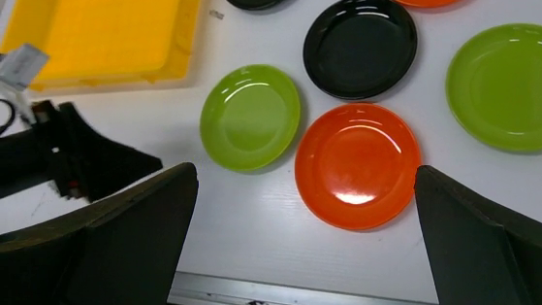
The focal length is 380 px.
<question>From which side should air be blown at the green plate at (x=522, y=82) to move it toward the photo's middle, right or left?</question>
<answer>right</answer>
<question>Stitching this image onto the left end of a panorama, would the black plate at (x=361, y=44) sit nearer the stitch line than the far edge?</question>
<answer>yes</answer>
